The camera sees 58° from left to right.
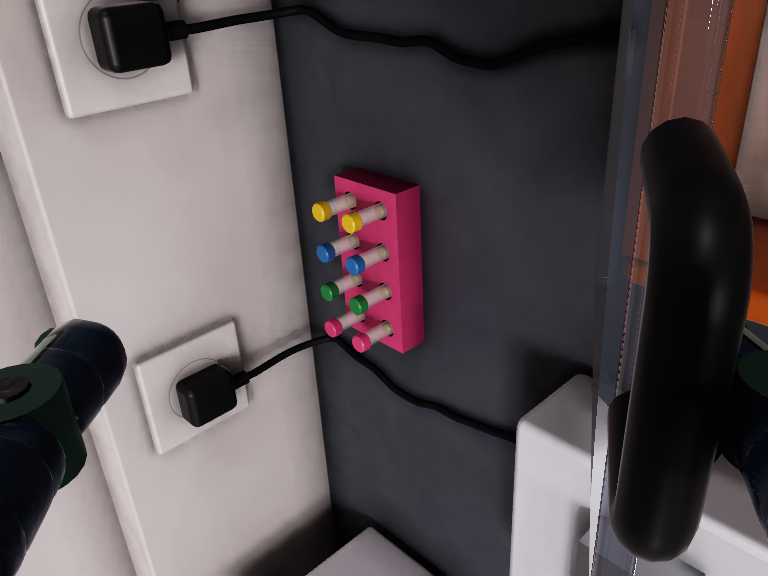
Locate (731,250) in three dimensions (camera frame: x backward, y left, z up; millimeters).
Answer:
(-67, -34, 4)

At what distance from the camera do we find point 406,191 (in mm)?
440

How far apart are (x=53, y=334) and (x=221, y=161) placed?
0.427 metres

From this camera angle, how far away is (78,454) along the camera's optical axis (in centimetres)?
8.0

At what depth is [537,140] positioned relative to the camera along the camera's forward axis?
36.8 centimetres

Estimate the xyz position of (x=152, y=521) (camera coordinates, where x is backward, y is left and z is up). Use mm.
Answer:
(-555, 187, -188)

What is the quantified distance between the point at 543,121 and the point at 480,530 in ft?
1.080

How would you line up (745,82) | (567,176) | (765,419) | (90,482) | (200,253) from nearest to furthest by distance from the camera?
(765,419) → (745,82) → (567,176) → (200,253) → (90,482)

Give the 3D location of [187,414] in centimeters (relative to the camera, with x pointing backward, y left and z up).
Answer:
(-51.4, 14.7, -9.5)

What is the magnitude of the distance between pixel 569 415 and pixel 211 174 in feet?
0.981

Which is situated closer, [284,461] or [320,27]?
[320,27]

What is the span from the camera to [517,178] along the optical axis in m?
0.387

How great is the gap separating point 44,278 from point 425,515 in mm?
356

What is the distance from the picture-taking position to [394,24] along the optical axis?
41.2cm

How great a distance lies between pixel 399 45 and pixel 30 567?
0.489 metres

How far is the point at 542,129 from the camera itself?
0.364 metres

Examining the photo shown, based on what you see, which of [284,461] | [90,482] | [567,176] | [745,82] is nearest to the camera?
[745,82]

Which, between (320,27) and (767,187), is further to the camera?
(320,27)

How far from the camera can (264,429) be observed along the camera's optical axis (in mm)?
611

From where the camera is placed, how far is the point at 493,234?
16.37 inches

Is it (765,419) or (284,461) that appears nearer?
(765,419)

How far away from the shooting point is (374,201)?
1.481 ft

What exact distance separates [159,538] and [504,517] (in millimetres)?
282
